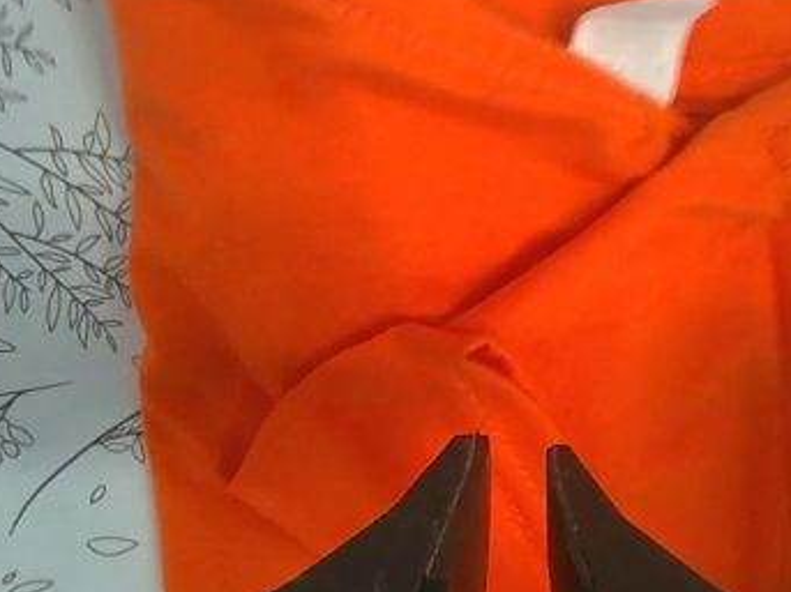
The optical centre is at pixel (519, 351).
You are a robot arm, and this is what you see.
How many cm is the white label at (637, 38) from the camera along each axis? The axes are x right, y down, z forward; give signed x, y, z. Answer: [2.3, -6.1, 17.5]
